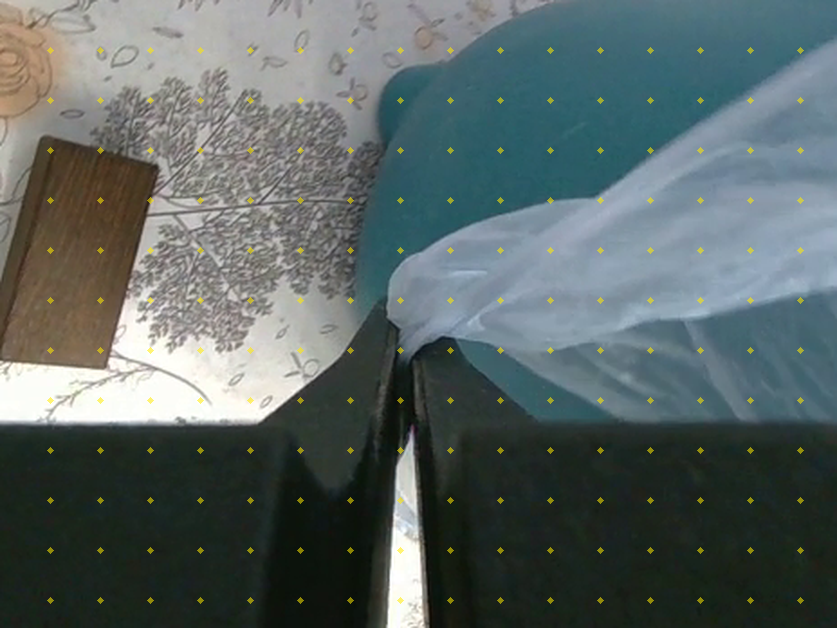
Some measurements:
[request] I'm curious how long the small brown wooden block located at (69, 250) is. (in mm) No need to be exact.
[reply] 60 millimetres
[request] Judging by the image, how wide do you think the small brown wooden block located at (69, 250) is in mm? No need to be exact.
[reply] 32 millimetres
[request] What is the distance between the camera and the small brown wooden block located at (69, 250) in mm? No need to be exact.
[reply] 206 millimetres
